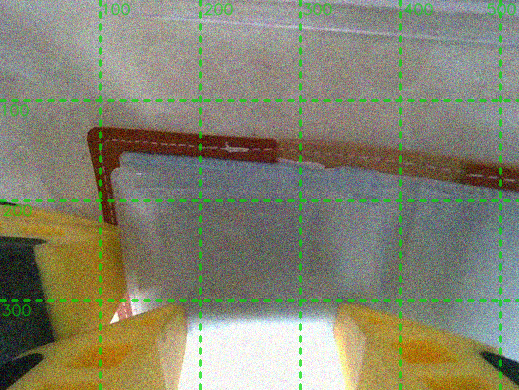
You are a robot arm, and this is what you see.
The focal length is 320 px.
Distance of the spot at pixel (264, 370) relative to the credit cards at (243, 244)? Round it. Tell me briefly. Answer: Straight line: 5 centimeters.
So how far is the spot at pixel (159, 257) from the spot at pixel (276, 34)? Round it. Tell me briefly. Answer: approx 7 centimeters
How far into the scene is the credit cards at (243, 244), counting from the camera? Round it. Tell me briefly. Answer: 9 centimeters, roughly.
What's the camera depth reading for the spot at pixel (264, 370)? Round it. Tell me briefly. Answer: Depth: 10 centimeters.
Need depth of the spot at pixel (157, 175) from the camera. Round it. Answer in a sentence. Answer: It's about 9 centimeters away.
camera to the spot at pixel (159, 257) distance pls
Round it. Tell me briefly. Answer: Estimated at 10 centimeters.
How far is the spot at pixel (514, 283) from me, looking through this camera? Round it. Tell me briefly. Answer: Around 8 centimeters.
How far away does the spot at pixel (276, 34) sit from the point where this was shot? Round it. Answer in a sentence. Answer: I'd estimate 8 centimeters.
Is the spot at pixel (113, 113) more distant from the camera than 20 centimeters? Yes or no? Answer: No.
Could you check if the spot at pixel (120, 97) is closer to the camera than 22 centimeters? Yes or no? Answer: Yes.
